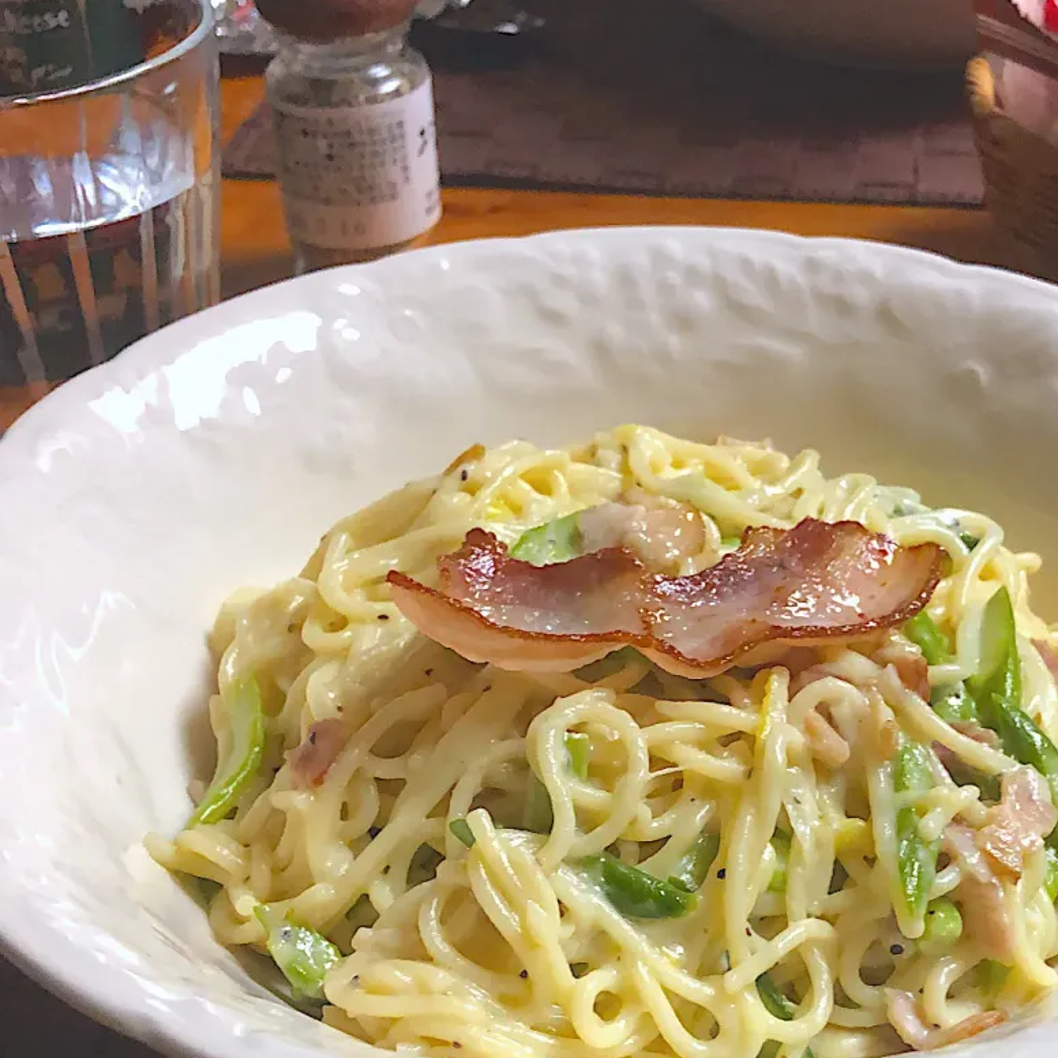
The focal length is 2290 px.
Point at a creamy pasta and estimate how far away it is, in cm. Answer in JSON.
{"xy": [667, 795], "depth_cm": 42.3}
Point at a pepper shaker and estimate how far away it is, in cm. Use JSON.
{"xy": [349, 96], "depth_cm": 57.0}
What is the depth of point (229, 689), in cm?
45.0
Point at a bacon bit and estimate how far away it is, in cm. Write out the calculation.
Location: (671, 607)
Edge pixels: (404, 612), (938, 576)
Apparent size = sqrt((938 - 404)^2 + (612 - 576)^2) = 535 px
Real size ≈ 9.7 cm
Depth = focal length * real size / apparent size = 2290 * 9.7 / 535 = 41.5 cm
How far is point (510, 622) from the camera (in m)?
0.410
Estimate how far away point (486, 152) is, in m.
0.657
